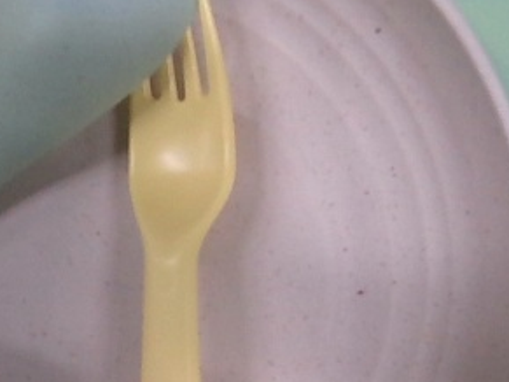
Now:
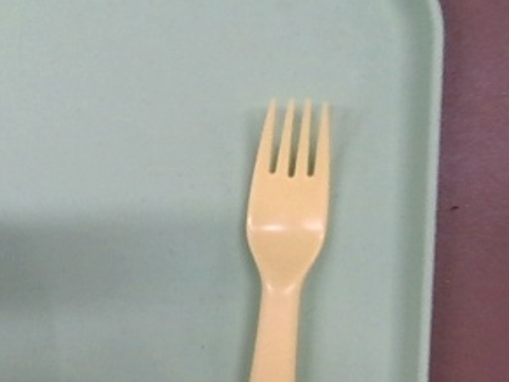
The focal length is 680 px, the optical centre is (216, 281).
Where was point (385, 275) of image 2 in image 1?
out of view
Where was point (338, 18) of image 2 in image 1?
out of view
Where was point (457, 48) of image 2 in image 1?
out of view
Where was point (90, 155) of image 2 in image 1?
out of view
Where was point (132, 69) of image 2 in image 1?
out of view
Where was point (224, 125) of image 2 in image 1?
out of view
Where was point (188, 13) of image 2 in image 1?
out of view
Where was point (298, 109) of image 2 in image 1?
out of view
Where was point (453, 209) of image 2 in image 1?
out of view
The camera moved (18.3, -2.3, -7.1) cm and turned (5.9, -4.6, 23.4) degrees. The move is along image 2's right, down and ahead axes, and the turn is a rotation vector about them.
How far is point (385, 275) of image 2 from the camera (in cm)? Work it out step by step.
Match in image 1: out of view, so can't triangulate
Depth by eye ≈ 22.0 cm
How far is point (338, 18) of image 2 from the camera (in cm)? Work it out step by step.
Match in image 1: out of view, so can't triangulate
Depth by eye ≈ 21.1 cm
